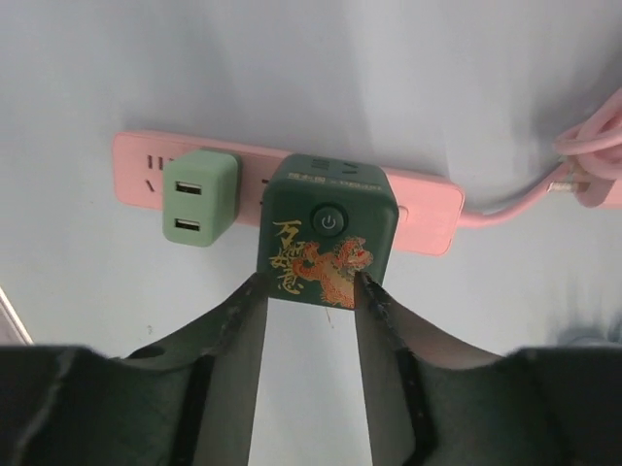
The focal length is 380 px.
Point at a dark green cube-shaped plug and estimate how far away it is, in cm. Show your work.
Pixel: (328, 213)
Edge pixels: (262, 221), (391, 242)
Size in the image = √((391 - 262)² + (242 - 221)²) = 131 px
True size ≈ 5.5 cm
Distance from the camera = focal length · true size / size in the image = 380 · 5.5 / 131 = 16.0 cm
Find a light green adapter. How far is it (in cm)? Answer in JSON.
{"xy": [201, 180], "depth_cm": 18.2}
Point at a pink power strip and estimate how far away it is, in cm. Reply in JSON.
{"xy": [431, 201], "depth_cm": 21.7}
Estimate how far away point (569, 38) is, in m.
0.199
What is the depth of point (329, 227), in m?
0.158
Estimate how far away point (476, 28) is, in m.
0.201
